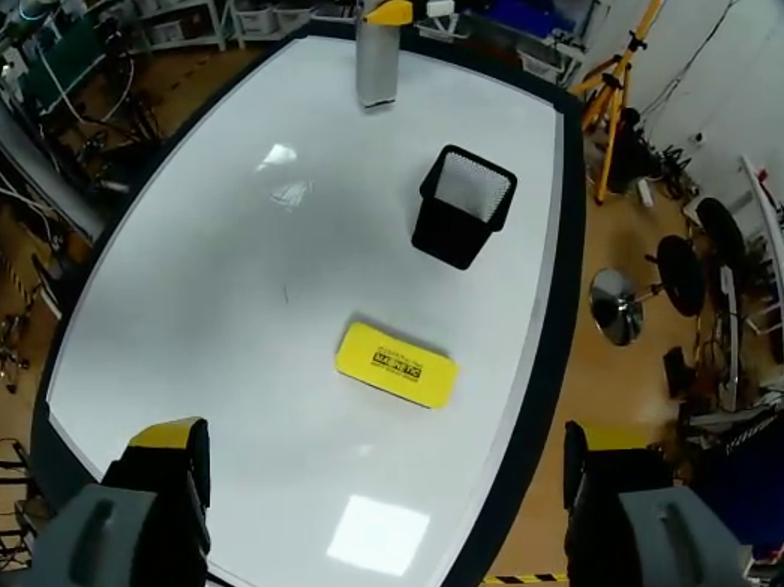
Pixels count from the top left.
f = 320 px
object length the yellow eraser: 10.9 cm
width (the yellow eraser): 4.8 cm
